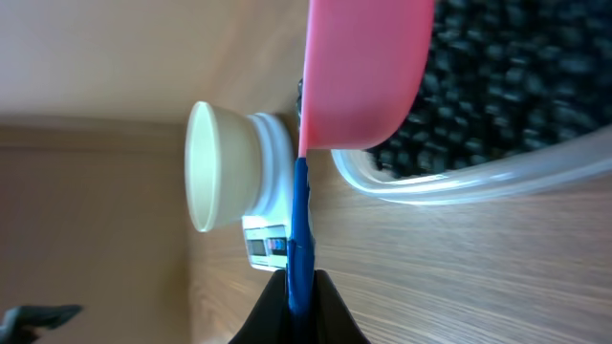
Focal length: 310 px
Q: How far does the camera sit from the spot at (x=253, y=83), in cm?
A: around 51.1cm
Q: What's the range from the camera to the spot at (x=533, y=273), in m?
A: around 0.167m
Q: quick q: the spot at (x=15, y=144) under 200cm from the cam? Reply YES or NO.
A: YES
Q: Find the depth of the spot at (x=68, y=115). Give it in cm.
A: around 95.8cm
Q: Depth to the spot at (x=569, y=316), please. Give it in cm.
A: around 15.4cm
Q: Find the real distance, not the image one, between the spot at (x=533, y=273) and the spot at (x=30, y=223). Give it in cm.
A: around 116.6cm
